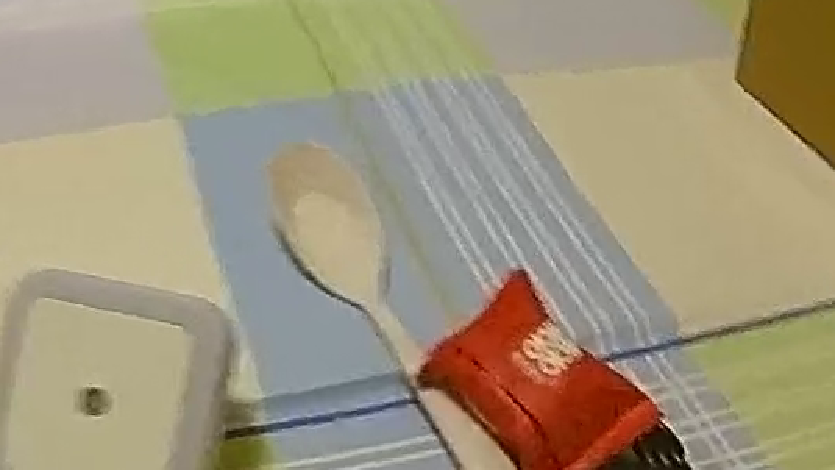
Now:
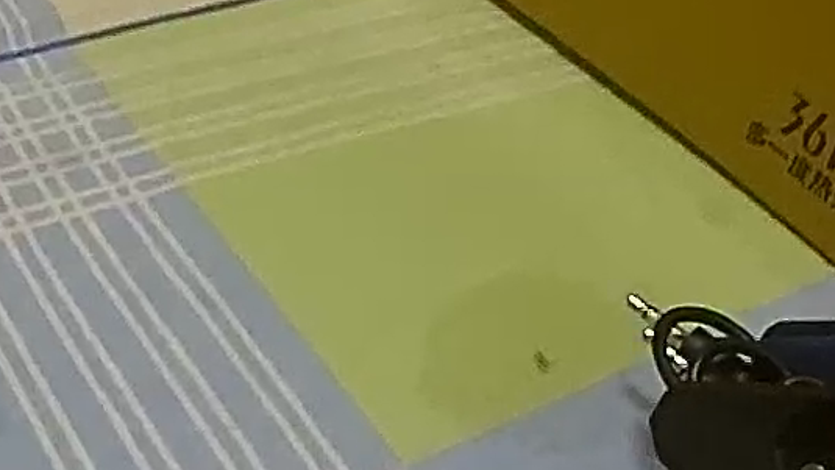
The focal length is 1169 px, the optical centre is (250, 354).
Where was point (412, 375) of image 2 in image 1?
out of view
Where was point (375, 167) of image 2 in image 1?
out of view
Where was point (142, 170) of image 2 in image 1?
out of view
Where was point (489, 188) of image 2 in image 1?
out of view
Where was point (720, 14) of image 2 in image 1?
out of view
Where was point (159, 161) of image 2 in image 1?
out of view
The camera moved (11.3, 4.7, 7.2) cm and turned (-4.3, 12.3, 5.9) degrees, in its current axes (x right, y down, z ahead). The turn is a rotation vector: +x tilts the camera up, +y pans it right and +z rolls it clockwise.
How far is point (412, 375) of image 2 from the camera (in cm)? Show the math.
In image 1: out of view, so can't triangulate
Depth by eye ≈ 24.3 cm
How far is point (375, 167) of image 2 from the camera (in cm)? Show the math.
In image 1: out of view, so can't triangulate
Depth by eye ≈ 29.4 cm
